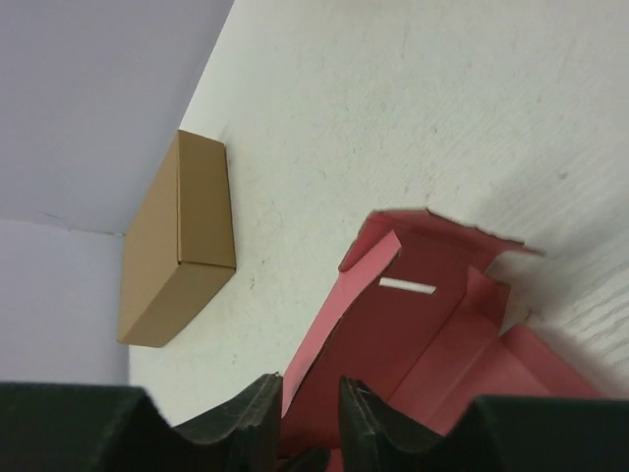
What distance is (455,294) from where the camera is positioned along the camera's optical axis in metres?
0.161

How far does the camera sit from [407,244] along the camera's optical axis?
0.135 m

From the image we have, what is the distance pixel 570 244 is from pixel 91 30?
0.697 m

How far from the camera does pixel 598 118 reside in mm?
151

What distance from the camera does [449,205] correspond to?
0.203m

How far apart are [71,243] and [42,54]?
420 millimetres

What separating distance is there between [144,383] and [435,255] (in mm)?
644

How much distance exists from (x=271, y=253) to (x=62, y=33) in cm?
52.4

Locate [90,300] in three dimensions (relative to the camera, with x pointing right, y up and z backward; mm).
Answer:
(-467, -138, -808)

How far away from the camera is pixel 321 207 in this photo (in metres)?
0.298

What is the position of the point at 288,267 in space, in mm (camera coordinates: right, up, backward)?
(-20, -28, -324)

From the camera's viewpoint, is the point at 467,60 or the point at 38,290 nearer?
the point at 467,60

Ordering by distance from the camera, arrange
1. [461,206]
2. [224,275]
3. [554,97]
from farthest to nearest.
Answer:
1. [224,275]
2. [461,206]
3. [554,97]

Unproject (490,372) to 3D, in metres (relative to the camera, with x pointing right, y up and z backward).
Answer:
(0.077, -0.060, -0.166)

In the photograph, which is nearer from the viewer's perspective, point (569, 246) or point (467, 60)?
point (569, 246)

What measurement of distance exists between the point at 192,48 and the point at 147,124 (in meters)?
0.175

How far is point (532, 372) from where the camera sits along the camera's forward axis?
15.3 centimetres

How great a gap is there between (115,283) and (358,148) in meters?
0.771

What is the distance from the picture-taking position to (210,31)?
63.2 cm

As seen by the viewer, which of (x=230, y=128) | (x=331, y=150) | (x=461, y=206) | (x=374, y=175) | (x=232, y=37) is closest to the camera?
(x=461, y=206)

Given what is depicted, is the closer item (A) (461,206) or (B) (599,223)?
(B) (599,223)

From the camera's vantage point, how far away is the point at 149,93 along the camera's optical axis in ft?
2.257

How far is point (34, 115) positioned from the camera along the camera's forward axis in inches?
26.21
